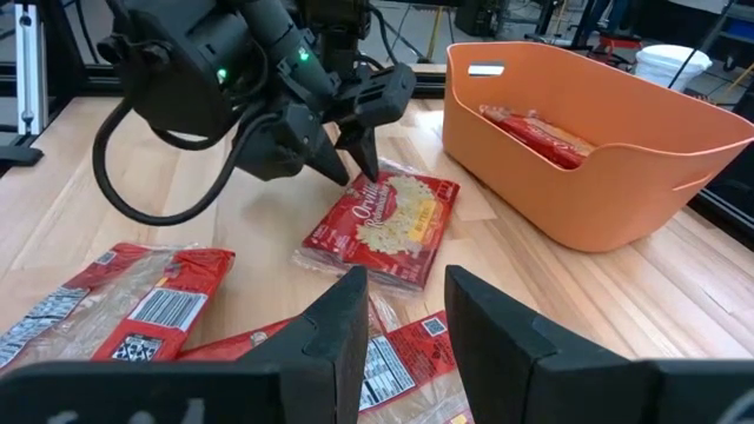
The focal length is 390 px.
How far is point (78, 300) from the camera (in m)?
0.251
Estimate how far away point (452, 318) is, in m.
0.097
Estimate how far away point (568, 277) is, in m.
0.333
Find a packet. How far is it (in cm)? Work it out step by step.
Pixel: (383, 218)
Endpoints: (327, 212), (442, 238)
Apparent size = sqrt((442 - 327)^2 + (238 - 212)^2) = 118 px
Physical size ≈ 10.4 cm
Depth = focal length * physical size / apparent size = 390 * 10.4 / 118 = 34.4 cm
